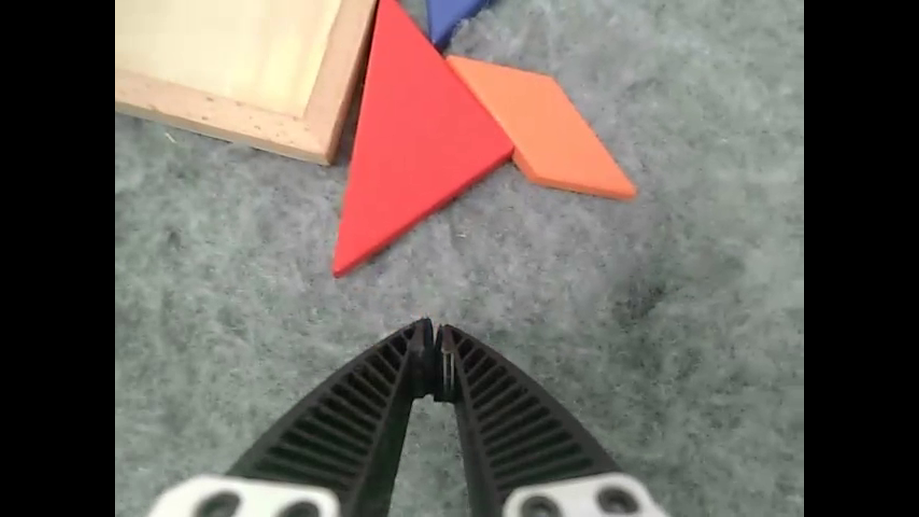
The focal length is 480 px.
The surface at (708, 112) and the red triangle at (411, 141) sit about 11 cm from each other.
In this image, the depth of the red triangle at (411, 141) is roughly 15 cm.
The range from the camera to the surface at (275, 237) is 15 cm.
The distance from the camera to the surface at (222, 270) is 14 cm.
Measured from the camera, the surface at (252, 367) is 14 cm away.
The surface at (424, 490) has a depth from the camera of 14 cm.
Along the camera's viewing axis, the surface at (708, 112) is 18 cm out.
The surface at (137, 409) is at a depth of 13 cm.
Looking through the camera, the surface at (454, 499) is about 14 cm away.
